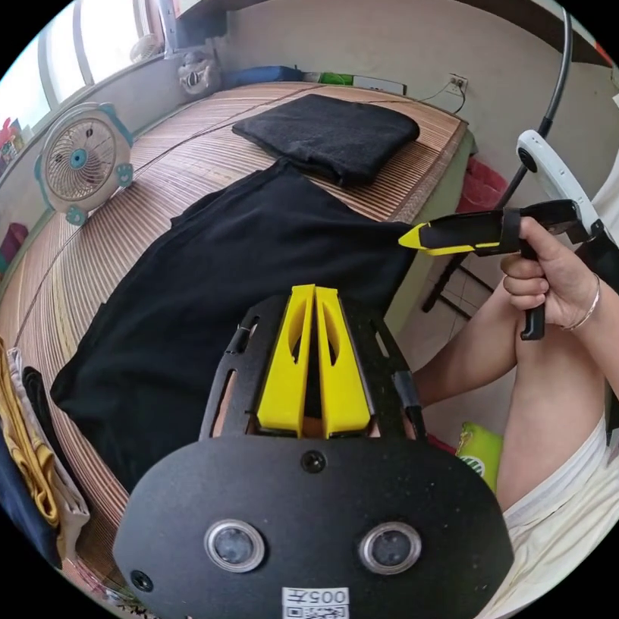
From where the picture was taken, pixel 445,334 is about 0.854 meters away.
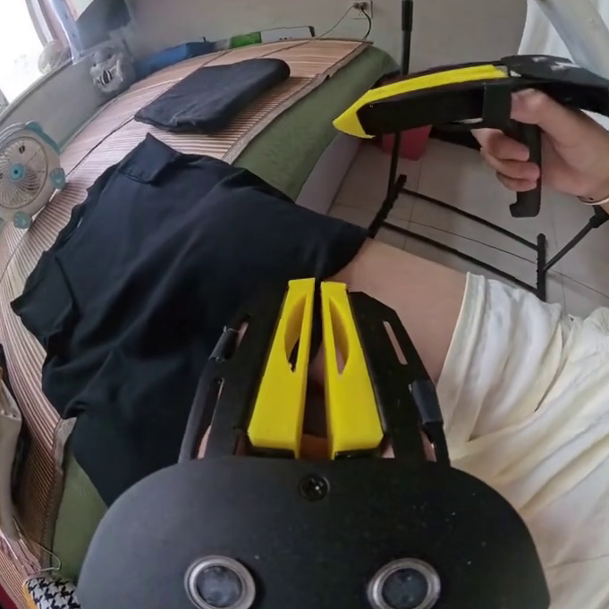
From where the picture was taken, pixel 281,100 is about 0.531 meters away.
